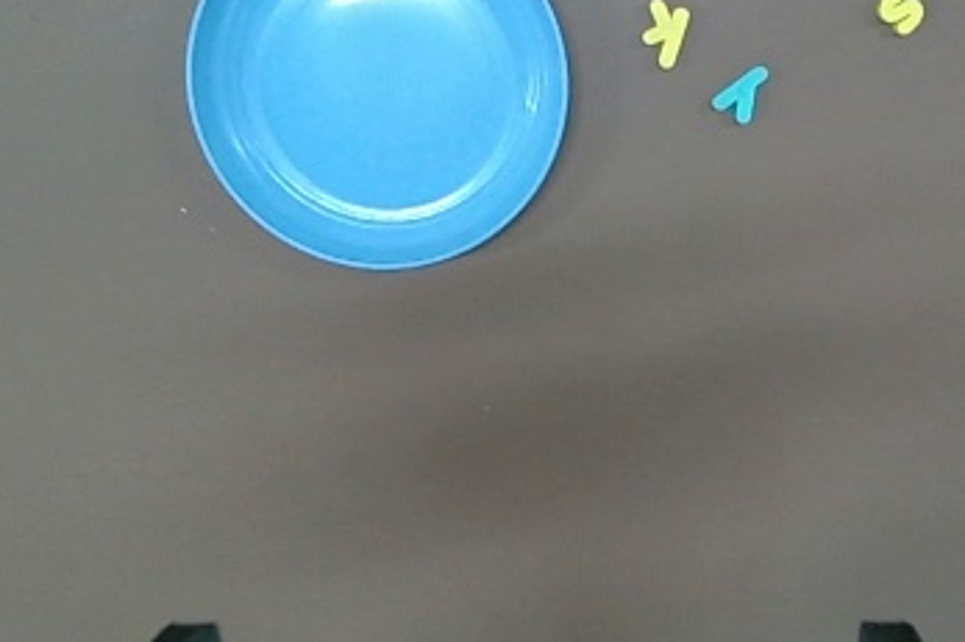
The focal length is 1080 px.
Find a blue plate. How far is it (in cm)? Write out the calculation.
Location: (376, 54)
Edges: (187, 79), (565, 79)
Span in pixels = 565 − 187 = 378 px
True span ≈ 19.8 cm
Distance = focal length × true span / span in pixels = 1080 × 19.8 / 378 = 56.6 cm
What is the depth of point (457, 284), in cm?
61.5
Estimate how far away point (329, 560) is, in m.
0.647
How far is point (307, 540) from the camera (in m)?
0.643
